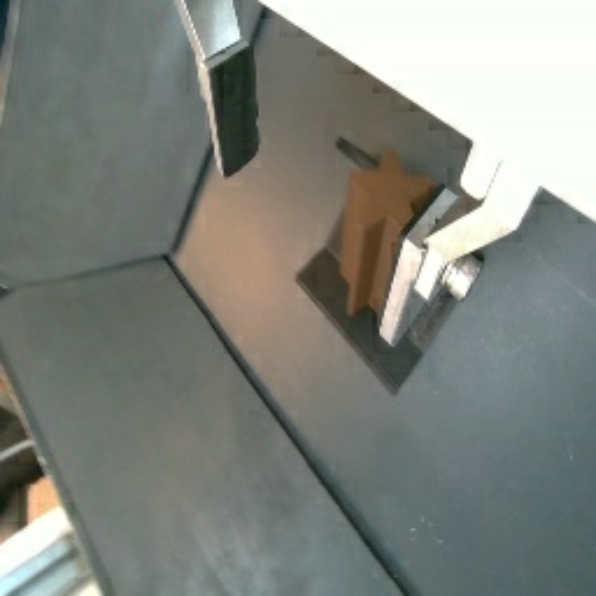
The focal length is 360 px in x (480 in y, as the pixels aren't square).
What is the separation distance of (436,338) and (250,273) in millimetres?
206

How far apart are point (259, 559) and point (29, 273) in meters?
0.394

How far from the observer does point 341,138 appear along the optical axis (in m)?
0.273

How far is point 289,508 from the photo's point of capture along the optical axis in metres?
0.368

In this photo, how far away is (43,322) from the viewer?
17.69 inches

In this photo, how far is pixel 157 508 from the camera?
369mm

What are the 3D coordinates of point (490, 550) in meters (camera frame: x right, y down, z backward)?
(0.170, 0.162, -0.308)

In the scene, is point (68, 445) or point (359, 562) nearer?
point (359, 562)

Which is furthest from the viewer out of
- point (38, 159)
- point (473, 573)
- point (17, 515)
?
point (17, 515)

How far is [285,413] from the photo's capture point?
1.332ft

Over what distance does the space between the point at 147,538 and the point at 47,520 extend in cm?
14.6

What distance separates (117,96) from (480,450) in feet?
1.462

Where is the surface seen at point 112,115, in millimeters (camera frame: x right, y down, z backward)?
(-198, -152, -399)

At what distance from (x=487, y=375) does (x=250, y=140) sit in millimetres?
250

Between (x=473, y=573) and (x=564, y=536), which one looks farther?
(x=473, y=573)

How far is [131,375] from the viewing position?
42.2 centimetres

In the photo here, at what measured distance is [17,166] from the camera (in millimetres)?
413

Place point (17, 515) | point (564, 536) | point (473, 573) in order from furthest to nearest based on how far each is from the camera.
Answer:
point (17, 515) → point (473, 573) → point (564, 536)

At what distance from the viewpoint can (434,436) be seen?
12.79 inches

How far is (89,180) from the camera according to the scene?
426mm

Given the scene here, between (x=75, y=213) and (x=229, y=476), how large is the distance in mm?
301

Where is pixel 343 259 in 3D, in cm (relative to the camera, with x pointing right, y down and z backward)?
(4.4, -2.5, -30.9)

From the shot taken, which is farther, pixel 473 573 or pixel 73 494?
pixel 73 494
